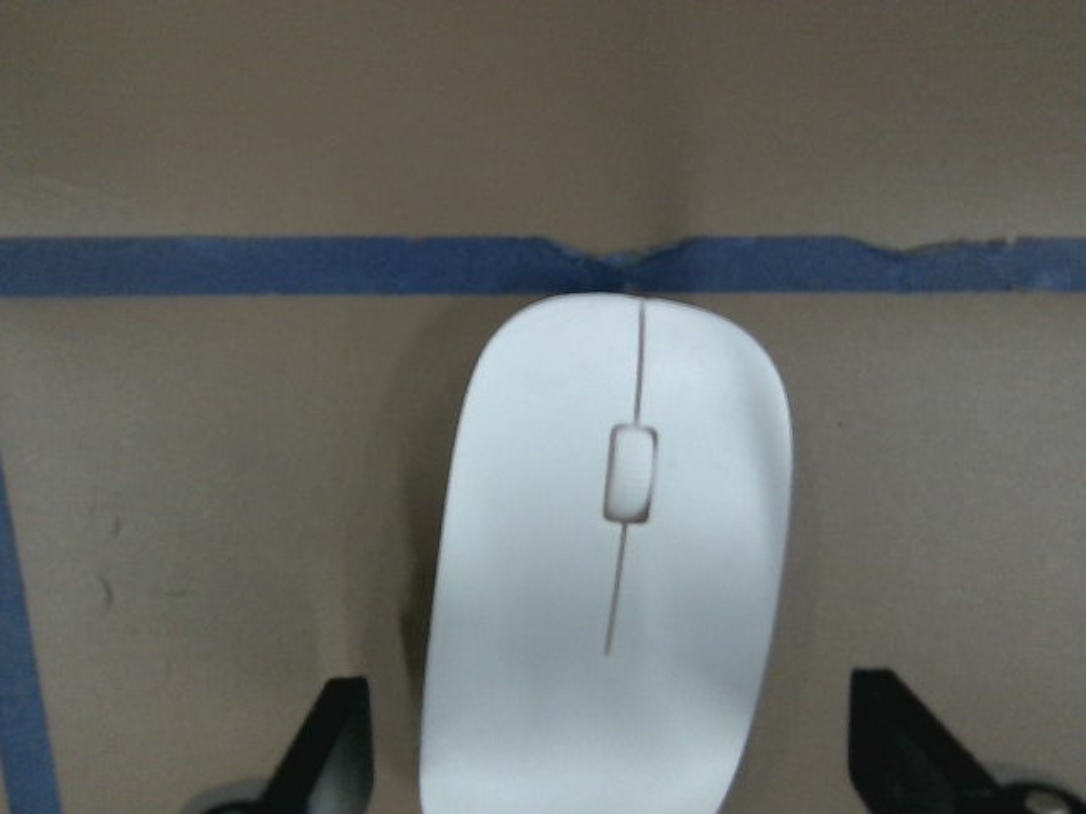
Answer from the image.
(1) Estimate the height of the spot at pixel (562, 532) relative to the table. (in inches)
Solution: about 0.9 inches
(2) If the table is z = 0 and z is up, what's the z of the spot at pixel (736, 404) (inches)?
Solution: about 0.8 inches
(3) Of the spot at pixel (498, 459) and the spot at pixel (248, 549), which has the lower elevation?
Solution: the spot at pixel (248, 549)
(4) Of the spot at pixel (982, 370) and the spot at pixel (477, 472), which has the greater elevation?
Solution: the spot at pixel (477, 472)
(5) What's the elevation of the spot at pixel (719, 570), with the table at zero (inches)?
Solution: about 0.9 inches
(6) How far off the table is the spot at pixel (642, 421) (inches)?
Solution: about 0.9 inches
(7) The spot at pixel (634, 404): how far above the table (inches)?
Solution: about 0.8 inches
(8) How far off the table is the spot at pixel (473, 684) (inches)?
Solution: about 1.0 inches
